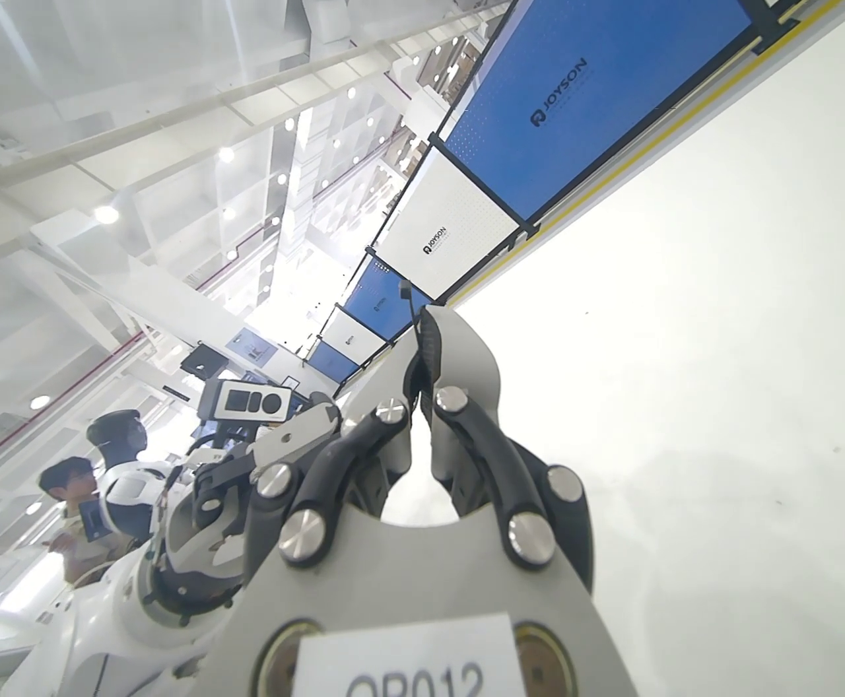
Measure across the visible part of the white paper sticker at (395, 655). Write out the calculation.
Actual size ≈ 3.4 cm
Endpoints: (298, 655), (517, 655)
Apparent size = 517 - 298 = 219 px
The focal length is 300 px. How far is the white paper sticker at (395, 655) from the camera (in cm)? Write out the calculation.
Depth = focal length * actual size / apparent size = 300 * 3.4 / 219 = 4.7 cm
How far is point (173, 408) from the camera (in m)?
4.199
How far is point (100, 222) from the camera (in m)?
2.773
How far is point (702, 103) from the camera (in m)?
1.350
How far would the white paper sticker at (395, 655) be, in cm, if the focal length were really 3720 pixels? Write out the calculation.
Depth = focal length * actual size / apparent size = 3720 * 3.4 / 219 = 57.8 cm
